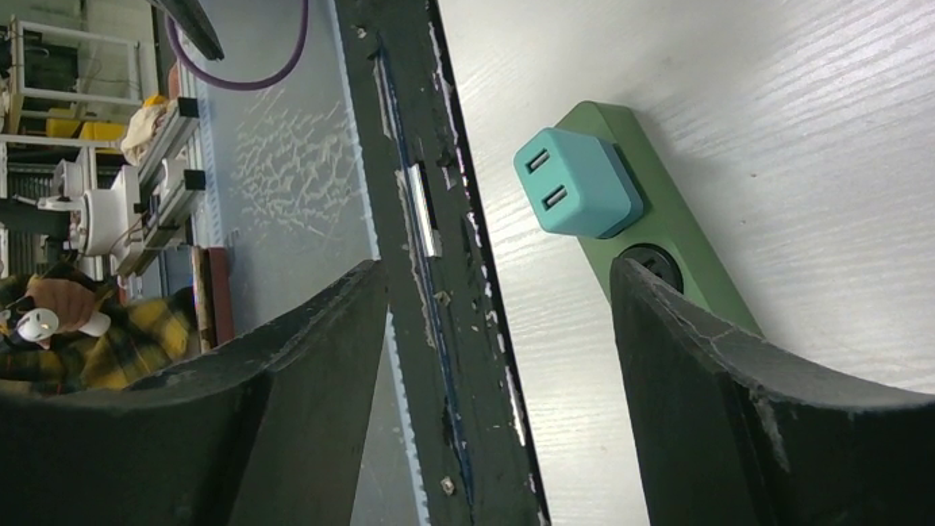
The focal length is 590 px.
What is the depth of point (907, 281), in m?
0.211
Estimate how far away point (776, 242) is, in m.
0.245
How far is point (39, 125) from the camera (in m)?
3.780
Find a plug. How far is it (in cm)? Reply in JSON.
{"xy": [587, 202], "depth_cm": 22.5}
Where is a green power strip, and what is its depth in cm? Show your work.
Location: (666, 229)
Edges: (591, 265), (686, 208)
Size in pixels = √((686 − 591)² + (265 − 208)²) = 111 px
Actual size ≈ 5.1 cm
Depth = focal length × actual size ÷ size in pixels = 590 × 5.1 ÷ 111 = 27.1 cm
